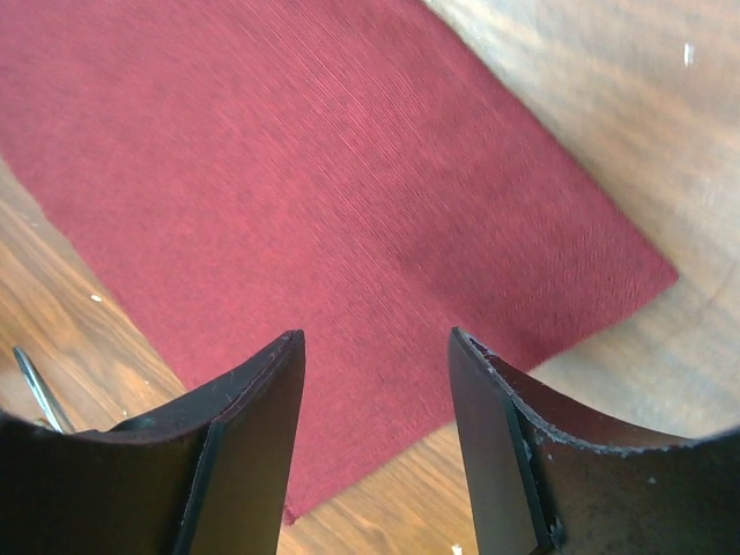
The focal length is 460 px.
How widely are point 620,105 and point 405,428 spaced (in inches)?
6.15

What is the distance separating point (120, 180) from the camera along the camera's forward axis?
0.258 m

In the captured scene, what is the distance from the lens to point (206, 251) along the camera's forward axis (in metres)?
0.241

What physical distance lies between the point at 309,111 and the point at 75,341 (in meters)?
0.273

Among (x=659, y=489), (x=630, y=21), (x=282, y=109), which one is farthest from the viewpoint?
(x=282, y=109)

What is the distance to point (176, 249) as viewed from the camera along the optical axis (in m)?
0.252

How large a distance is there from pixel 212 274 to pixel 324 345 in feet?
0.248

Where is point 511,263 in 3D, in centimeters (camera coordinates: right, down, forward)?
(4.9, -0.8, 17.0)

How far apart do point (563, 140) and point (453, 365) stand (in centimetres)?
8.4

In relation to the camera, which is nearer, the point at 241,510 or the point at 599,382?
the point at 241,510

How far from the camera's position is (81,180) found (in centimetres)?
27.5

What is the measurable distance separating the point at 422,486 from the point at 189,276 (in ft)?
0.547

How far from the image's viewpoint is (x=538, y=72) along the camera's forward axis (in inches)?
5.89

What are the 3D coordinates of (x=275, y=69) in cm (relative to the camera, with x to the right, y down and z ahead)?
(-4.4, -9.2, 19.4)

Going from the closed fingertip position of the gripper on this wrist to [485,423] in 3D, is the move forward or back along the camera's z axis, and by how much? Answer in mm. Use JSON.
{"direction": "back", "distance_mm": 51}

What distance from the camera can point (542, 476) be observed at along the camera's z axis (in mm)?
65

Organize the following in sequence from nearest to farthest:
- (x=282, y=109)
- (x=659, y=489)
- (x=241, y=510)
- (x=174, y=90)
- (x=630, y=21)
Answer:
1. (x=659, y=489)
2. (x=241, y=510)
3. (x=630, y=21)
4. (x=282, y=109)
5. (x=174, y=90)

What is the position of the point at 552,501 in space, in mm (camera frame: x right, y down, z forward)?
(24, 30, 62)

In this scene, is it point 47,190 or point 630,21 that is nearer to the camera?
point 630,21

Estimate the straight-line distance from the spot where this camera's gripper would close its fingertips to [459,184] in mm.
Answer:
68

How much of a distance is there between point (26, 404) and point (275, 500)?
0.429 metres

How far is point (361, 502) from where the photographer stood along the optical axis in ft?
0.791

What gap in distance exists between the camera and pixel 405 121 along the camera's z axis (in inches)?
6.87

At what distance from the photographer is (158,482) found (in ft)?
0.173

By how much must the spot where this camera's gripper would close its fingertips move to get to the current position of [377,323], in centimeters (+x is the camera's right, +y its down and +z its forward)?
(0.1, -0.1, 5.5)

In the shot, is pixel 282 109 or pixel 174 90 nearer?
pixel 282 109

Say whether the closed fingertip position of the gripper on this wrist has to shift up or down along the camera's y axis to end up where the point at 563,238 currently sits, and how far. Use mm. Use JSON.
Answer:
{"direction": "up", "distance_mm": 34}
